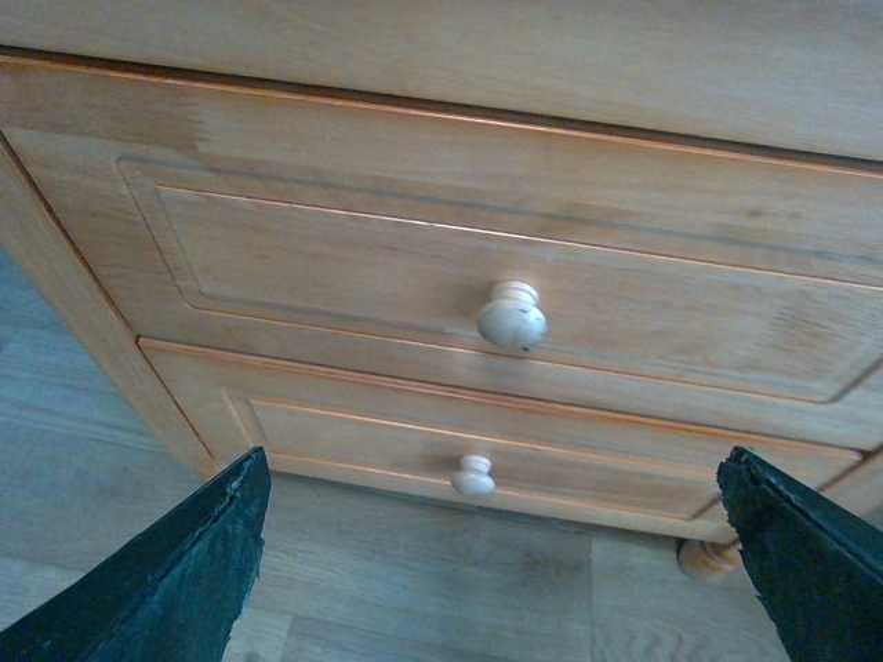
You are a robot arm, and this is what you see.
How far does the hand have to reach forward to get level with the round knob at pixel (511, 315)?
about 9.7 centimetres

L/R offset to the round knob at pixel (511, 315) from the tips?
right 1.6 centimetres

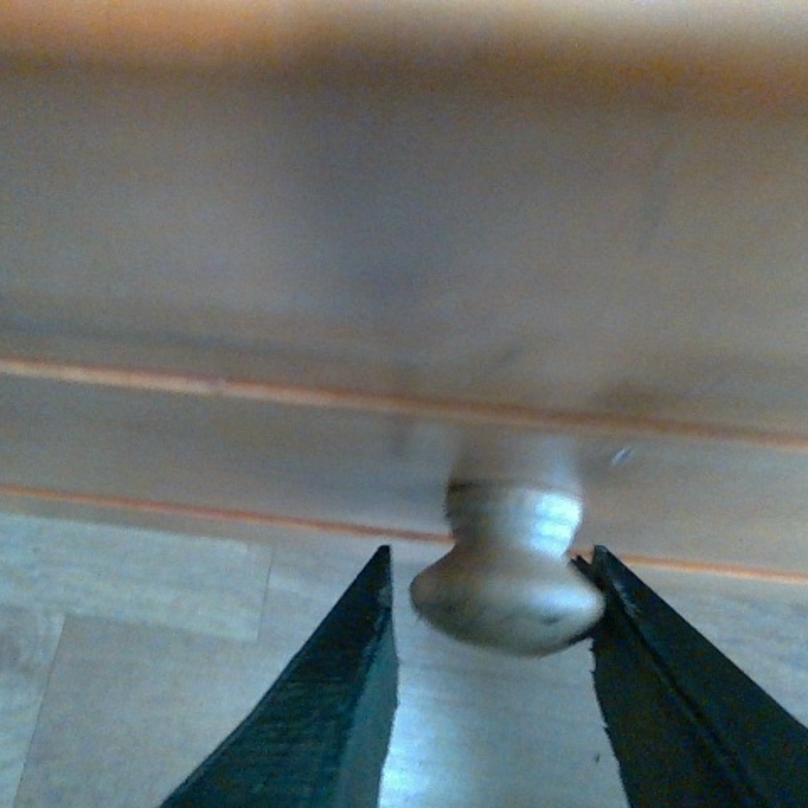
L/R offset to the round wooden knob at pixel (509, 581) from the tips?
right 0.2 centimetres

